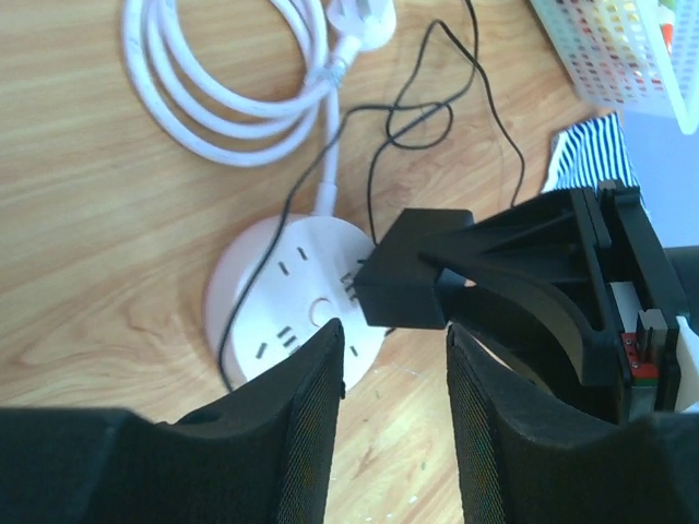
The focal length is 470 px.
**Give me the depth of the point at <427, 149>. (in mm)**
332 mm.

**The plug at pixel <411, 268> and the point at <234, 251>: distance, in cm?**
8.7 cm.

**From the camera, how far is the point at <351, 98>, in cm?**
28.4 cm.

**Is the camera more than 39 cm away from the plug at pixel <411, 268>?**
No.

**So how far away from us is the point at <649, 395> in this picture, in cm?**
13.7 cm.

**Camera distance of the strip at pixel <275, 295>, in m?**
0.231 m.

